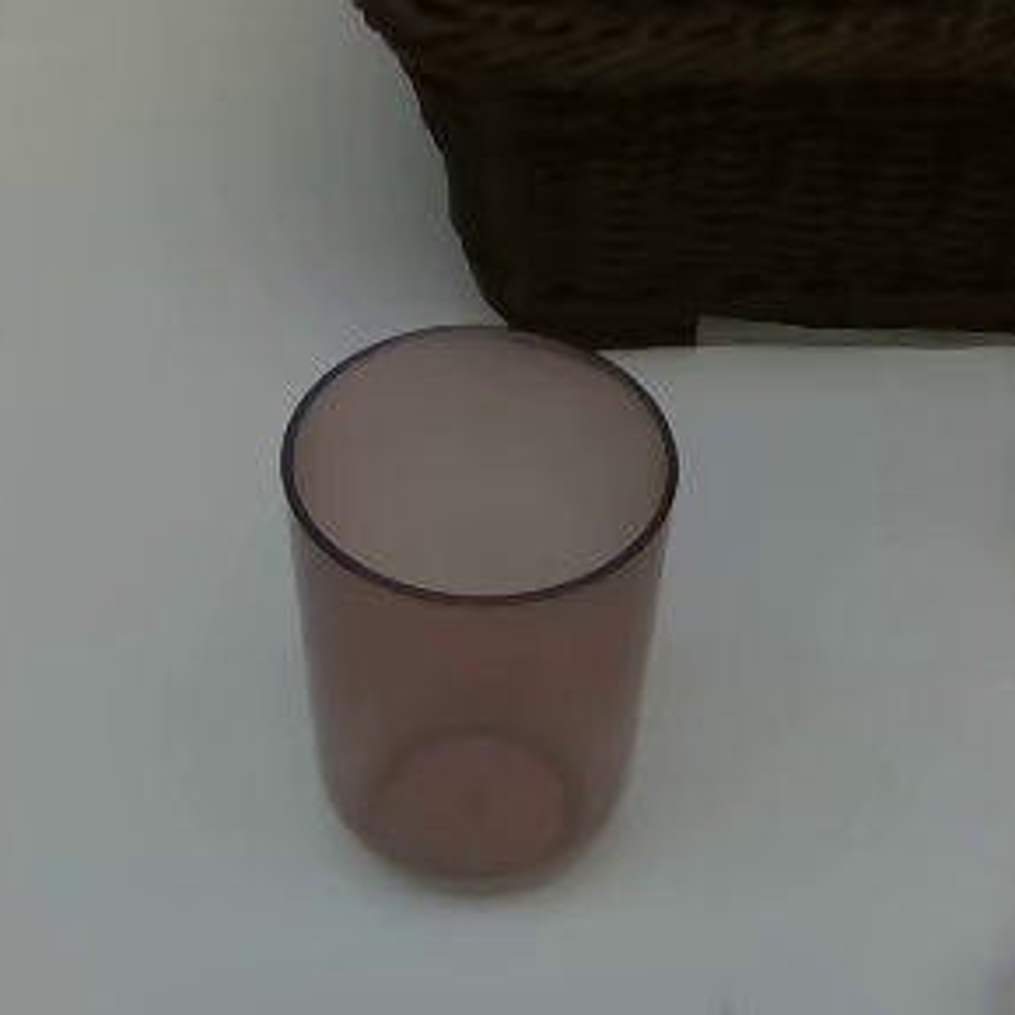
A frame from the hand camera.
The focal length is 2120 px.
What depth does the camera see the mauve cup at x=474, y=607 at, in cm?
35.7 centimeters.
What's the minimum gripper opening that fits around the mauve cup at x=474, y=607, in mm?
66 millimeters.
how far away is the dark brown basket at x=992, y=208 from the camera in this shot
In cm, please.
50.2 centimeters.
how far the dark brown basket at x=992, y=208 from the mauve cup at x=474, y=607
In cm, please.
21.5 centimeters.
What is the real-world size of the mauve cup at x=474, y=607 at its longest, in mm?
110 millimeters.
